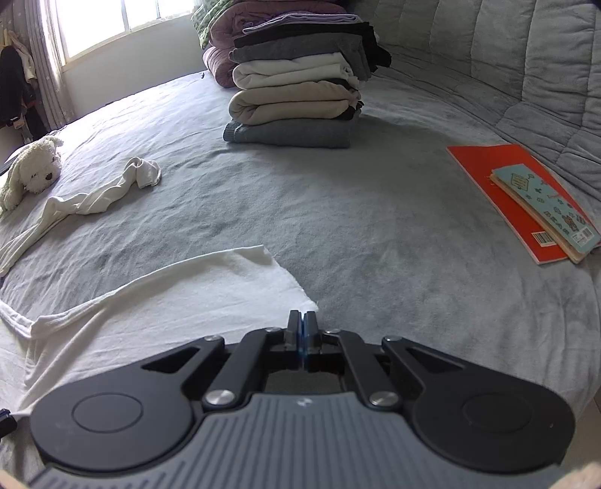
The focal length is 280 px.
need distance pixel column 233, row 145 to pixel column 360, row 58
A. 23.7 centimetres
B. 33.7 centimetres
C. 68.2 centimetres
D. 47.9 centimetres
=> A
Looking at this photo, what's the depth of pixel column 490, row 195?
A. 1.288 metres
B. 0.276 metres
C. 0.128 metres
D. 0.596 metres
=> B
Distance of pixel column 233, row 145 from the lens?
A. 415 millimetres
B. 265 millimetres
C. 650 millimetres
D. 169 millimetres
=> A
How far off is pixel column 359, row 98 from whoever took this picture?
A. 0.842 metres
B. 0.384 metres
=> B
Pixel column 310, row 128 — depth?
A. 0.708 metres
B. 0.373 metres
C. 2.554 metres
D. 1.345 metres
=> B
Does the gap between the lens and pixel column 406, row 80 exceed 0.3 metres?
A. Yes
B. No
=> A
